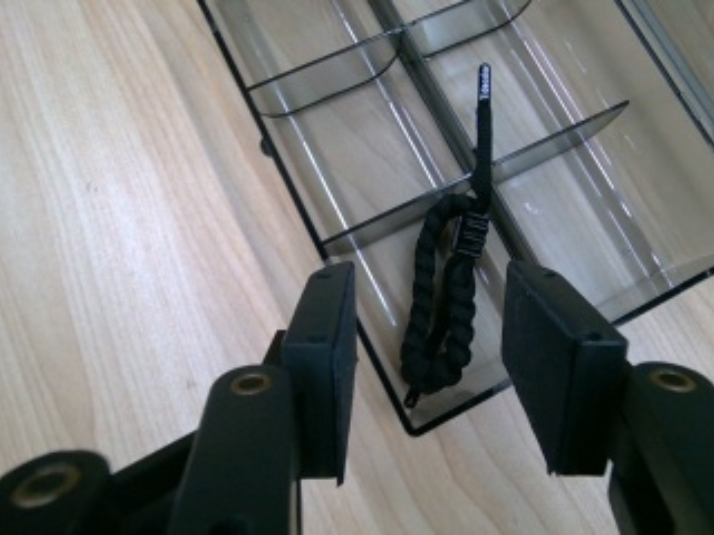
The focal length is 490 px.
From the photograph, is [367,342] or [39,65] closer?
[367,342]

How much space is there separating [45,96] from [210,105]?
6.2 centimetres

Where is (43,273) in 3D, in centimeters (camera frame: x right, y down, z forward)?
(-11.1, 0.2, 17.9)

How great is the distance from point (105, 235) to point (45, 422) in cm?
6.7

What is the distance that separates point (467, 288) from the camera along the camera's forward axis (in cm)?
16.4

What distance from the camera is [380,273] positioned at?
0.588 feet

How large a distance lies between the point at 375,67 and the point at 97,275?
0.430 feet

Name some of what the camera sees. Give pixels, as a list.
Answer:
- black braided cord (442,310)

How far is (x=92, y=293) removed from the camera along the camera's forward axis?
0.583 ft

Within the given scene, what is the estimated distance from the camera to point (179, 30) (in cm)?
19.7

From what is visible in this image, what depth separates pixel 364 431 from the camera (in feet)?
0.555

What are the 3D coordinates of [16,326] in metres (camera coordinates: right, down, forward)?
(-0.118, 0.021, 0.176)

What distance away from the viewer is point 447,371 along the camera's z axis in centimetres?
15.6

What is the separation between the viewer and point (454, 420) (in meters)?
0.170

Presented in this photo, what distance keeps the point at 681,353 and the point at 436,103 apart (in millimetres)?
135

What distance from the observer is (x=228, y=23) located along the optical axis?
0.197m
